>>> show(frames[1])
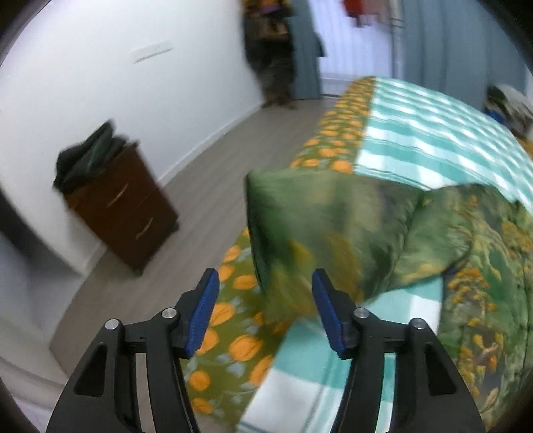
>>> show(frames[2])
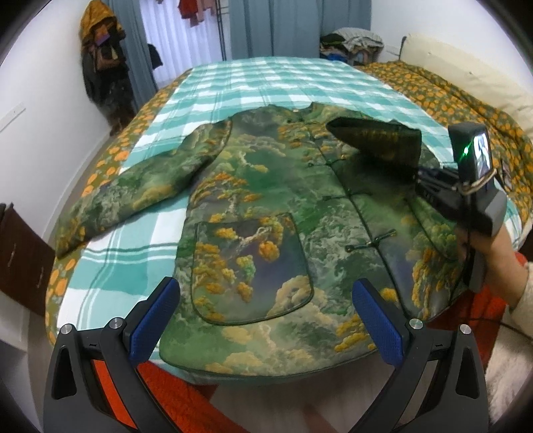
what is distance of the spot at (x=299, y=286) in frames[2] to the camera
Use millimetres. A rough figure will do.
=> 206 millimeters.
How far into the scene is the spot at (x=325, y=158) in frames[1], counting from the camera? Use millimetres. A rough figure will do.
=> 439 millimeters.
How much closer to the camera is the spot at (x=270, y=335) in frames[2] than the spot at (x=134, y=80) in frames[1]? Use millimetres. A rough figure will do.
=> 727 millimeters.
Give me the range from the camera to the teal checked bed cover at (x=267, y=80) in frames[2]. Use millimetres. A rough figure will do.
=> 817 millimeters.
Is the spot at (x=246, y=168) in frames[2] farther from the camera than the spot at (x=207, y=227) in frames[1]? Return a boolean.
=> False
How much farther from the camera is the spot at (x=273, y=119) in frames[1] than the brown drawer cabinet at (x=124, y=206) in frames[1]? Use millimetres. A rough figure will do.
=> 1146 millimeters.
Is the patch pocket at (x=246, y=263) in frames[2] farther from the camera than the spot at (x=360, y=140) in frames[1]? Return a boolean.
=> False
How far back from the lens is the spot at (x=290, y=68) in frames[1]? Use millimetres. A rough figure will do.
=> 1707 millimeters.
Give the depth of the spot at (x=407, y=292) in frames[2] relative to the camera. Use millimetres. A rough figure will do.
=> 183 millimeters.
